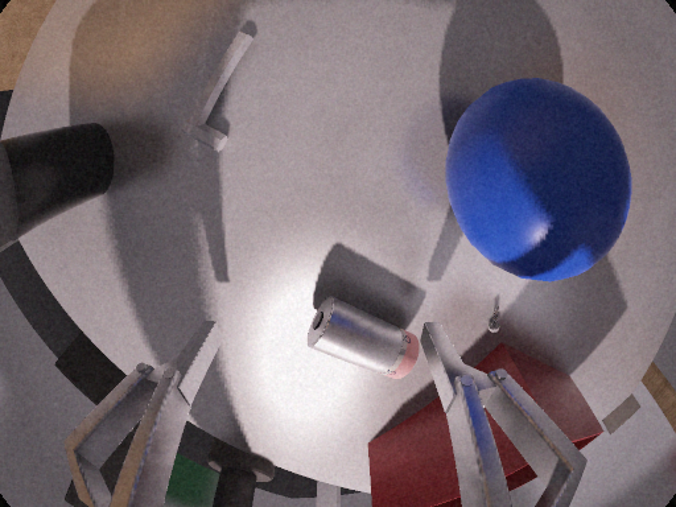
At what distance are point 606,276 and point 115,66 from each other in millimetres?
345

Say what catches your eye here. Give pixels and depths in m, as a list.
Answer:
- battery [362, 339]: 0.106 m
- bolt [494, 317]: 0.127 m
- hex key [213, 94]: 0.078 m
- ball [538, 178]: 0.042 m
- cylinder [70, 181]: 0.065 m
- bin [425, 445]: 0.148 m

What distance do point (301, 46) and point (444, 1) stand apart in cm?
6.4

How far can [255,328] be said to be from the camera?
134 mm

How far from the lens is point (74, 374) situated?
728mm

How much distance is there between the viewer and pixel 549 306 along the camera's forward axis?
0.432 ft

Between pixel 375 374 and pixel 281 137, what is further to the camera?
pixel 375 374

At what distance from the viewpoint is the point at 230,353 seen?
145 mm

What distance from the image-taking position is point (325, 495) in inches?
63.37

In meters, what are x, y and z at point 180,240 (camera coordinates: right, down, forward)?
(-0.078, -0.006, 0.111)

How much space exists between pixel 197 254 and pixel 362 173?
8.7 centimetres

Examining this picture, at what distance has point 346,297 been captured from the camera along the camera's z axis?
12.5cm

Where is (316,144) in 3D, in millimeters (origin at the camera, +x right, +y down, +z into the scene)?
(-8, -42, 94)

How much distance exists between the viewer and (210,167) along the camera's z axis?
0.316ft

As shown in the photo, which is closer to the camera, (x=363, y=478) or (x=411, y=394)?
(x=411, y=394)

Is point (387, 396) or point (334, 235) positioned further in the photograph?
point (387, 396)

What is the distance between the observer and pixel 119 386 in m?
0.063

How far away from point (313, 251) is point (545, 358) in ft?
0.706
